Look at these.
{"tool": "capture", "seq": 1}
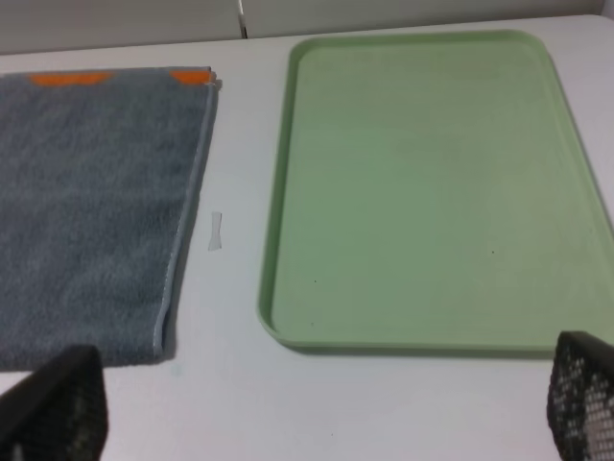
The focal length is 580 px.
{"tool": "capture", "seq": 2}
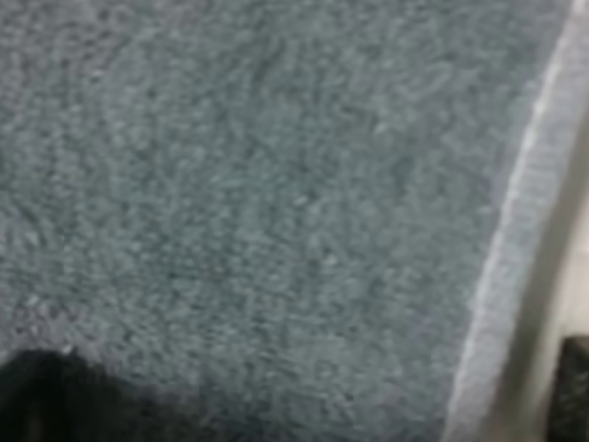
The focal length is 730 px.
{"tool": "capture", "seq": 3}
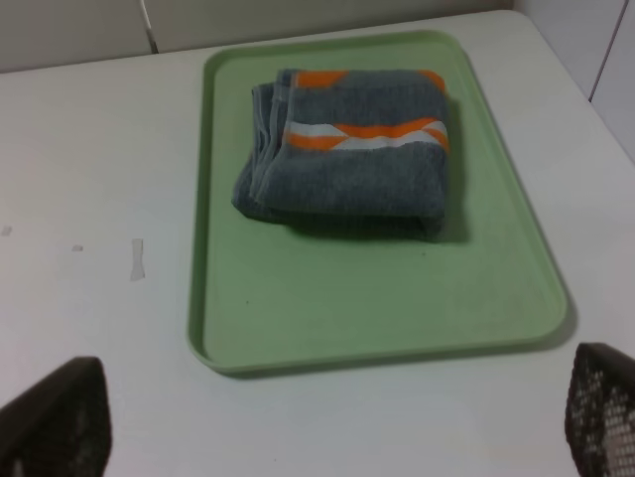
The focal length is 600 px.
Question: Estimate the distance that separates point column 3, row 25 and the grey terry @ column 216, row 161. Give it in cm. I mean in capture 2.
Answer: 3.3 cm.

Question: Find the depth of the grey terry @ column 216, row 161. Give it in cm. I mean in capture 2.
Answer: 10.0 cm.

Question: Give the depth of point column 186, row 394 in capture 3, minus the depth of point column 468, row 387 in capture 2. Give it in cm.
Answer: 28.8 cm.

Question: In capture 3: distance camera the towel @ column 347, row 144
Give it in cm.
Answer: 50.0 cm.

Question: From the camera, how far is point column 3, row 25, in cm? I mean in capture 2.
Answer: 9.6 cm.

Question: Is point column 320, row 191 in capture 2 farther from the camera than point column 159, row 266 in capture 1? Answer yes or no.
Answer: No.

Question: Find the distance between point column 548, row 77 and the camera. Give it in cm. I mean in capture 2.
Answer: 9.5 cm.

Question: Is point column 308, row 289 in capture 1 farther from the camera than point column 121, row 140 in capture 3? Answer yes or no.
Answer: No.

